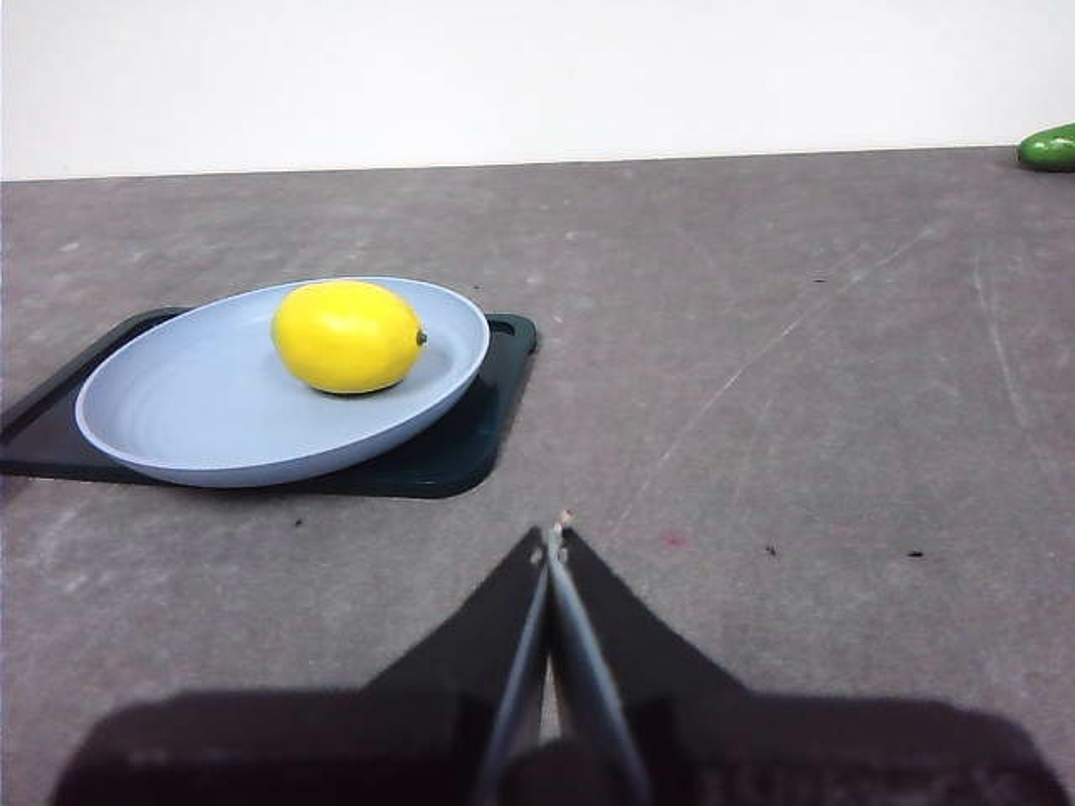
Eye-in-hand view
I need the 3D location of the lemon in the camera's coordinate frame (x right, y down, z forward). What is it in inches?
(-3.8, -1.2, 14.2)

